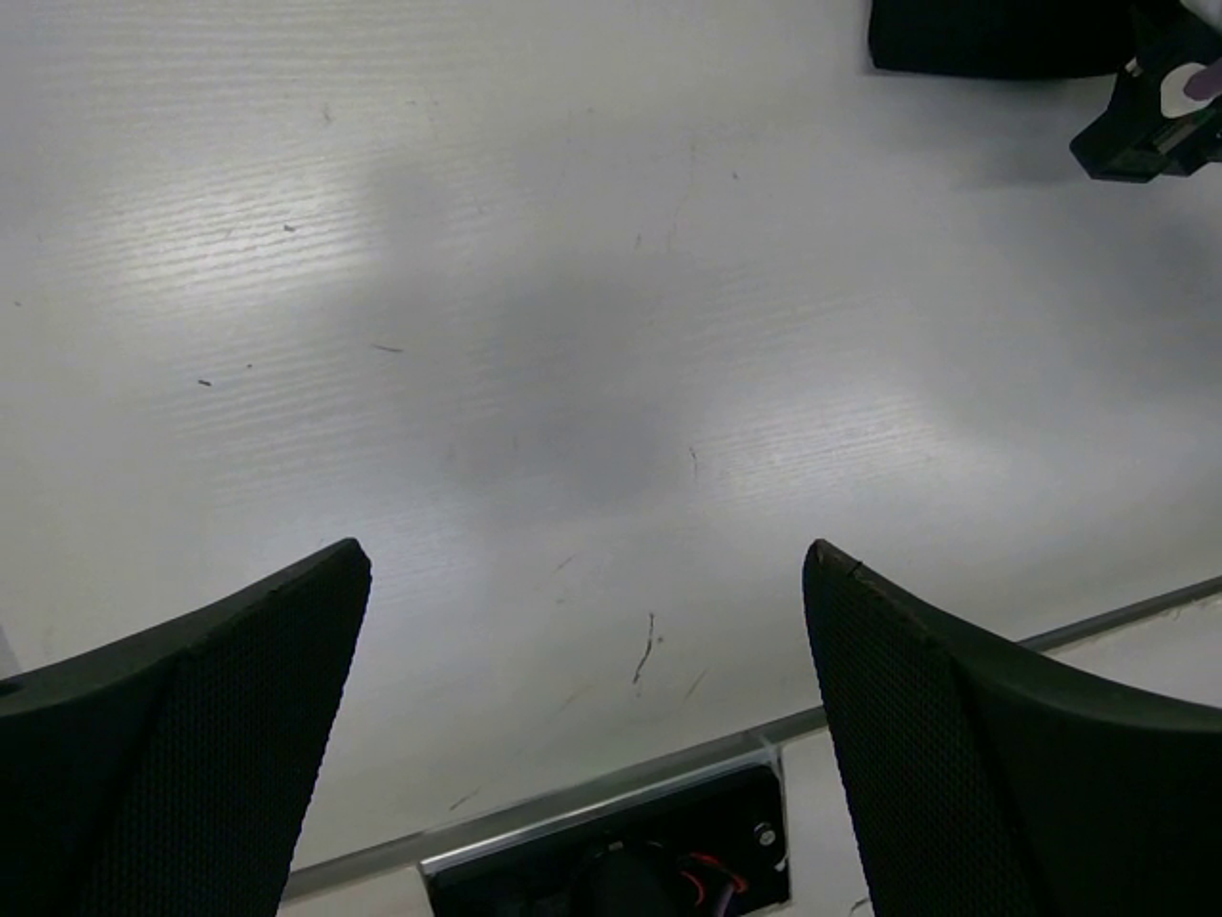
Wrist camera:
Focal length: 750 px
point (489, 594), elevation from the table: 0 mm
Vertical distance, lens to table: 322 mm
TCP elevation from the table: 188 mm
